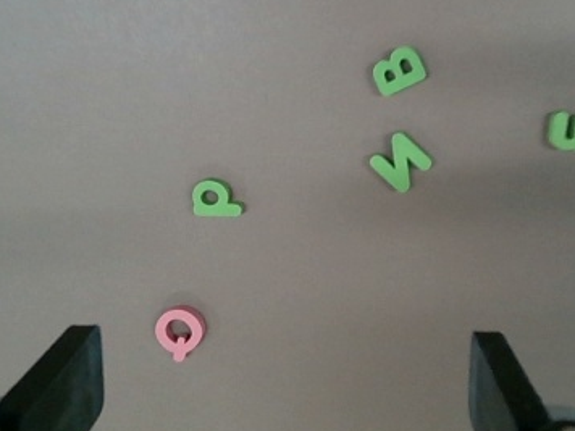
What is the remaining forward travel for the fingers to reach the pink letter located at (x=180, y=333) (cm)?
26.6
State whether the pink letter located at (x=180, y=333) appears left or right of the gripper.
left
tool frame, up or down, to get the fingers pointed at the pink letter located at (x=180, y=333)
down
